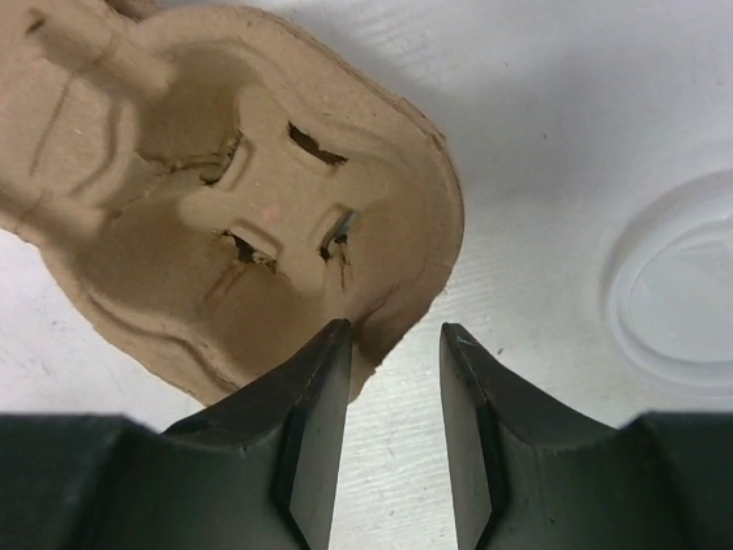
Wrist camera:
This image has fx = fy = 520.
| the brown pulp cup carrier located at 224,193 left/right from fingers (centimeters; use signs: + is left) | 6 |
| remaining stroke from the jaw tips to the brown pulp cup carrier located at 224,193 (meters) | 0.05 |
